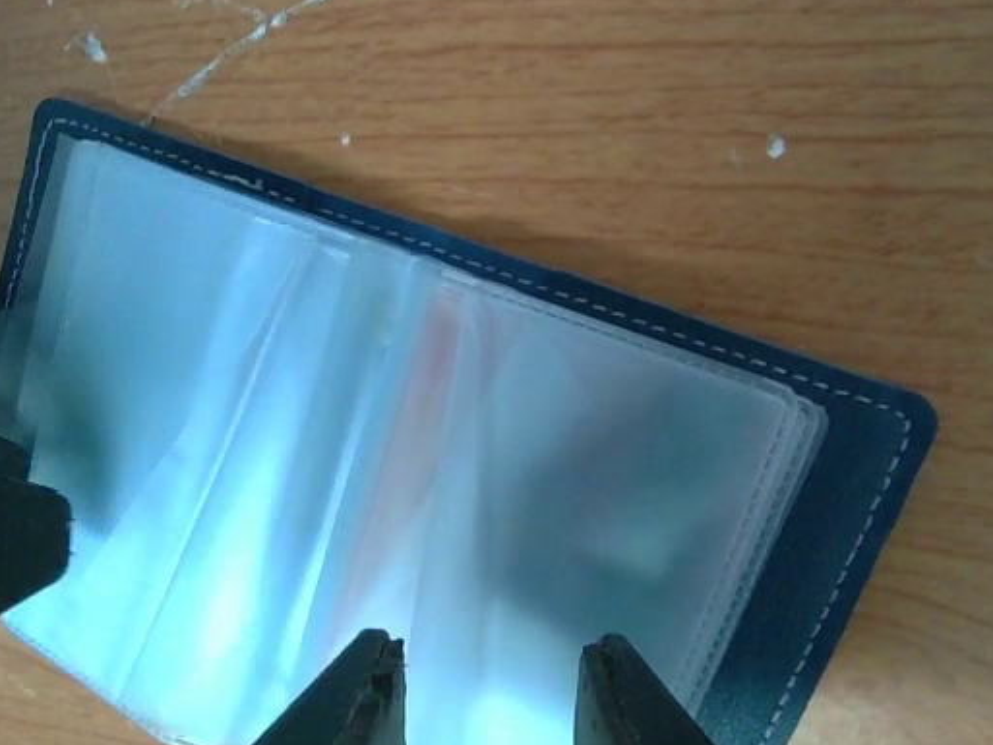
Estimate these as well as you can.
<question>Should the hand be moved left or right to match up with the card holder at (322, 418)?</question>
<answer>Left!</answer>
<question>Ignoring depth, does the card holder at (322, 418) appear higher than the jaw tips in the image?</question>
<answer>Yes.</answer>
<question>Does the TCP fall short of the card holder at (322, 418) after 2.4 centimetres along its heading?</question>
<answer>yes</answer>
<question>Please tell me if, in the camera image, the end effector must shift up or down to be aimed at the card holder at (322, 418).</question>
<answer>Up, in its own frame.</answer>
